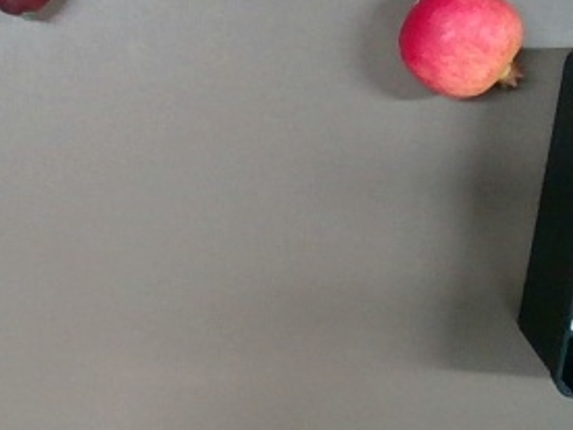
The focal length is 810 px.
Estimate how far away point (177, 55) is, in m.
0.601
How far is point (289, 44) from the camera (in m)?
0.595
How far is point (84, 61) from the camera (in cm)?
60.6
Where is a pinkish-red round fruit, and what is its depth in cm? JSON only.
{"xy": [461, 36], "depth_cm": 52.4}
